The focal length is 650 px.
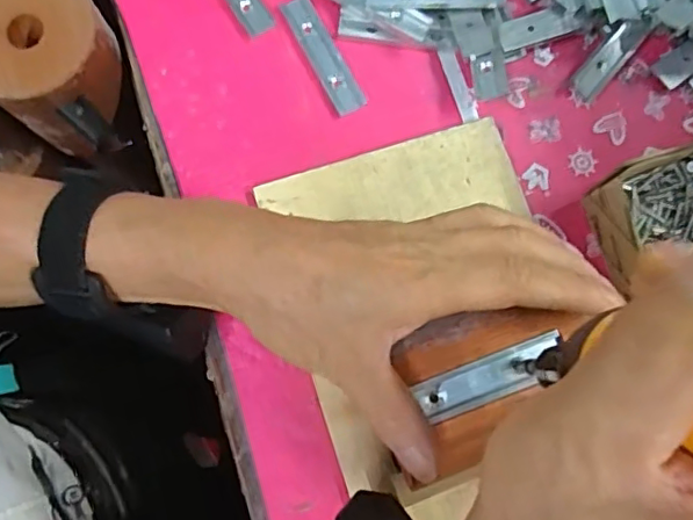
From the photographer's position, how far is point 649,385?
125 millimetres

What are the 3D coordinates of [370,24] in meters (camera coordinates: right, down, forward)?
(0.014, -0.140, 0.385)

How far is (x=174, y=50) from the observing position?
1.267 feet

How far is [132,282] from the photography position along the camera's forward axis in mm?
279

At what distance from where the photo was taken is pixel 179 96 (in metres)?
0.386

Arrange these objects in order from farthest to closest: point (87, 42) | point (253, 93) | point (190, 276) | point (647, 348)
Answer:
point (253, 93) > point (87, 42) > point (190, 276) > point (647, 348)

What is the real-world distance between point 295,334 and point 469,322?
0.078 meters

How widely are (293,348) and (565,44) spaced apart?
262 millimetres

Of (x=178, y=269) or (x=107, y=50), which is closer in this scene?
(x=178, y=269)

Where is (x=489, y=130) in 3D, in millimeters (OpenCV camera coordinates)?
(83, -76, 382)

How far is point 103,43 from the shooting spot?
35.8cm

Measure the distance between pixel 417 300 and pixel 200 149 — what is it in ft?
0.609

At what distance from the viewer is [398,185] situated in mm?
371

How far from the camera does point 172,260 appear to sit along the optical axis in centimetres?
26.5

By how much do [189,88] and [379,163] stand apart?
0.404 feet

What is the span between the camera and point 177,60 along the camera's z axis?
386mm

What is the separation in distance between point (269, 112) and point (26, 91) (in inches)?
5.24

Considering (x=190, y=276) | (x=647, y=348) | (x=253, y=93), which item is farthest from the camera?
(x=253, y=93)

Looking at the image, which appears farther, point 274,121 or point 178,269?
point 274,121

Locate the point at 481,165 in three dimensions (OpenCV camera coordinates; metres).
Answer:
(0.077, -0.055, 0.378)

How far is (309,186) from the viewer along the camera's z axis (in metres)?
0.370

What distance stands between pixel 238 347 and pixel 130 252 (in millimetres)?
105

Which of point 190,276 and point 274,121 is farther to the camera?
point 274,121
